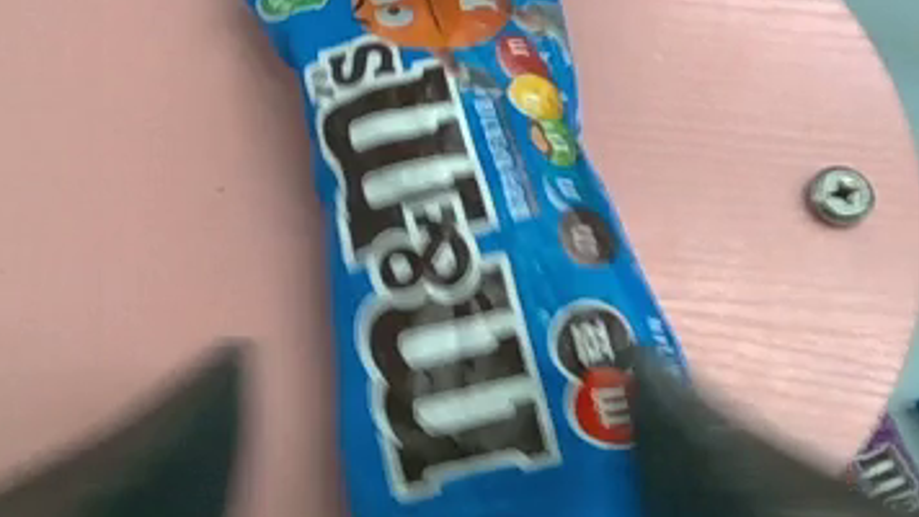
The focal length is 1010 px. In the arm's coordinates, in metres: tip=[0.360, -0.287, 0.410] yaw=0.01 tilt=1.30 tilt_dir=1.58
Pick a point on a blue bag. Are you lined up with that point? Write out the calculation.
Blue bag: pixel (494, 308)
Spot straight below the gripper: (433, 412)
Gap right in the picture ≈ 0.011 m
Gap up in the picture ≈ 0.017 m
Picture right, in the arm's axes = (cos(yaw), sin(yaw)) = (cos(0.01), sin(0.01)) = (1.000, 0.010)
Picture up, in the arm's axes = (-sin(yaw), cos(yaw)) = (-0.010, 1.000)
Move = gap right × picture right + gap up × picture up = 0.011 × (1.000, 0.010) + 0.017 × (-0.010, 1.000) = (0.011, 0.017) m
New position = tip + move = (0.360, -0.287) + (0.011, 0.017) = (0.371, -0.270) m
Length of the move = √(0.011² + 0.017²) = 0.02025 m
Lined up (within 0.02 m)? 0.02025 ≥ 0.02, so no
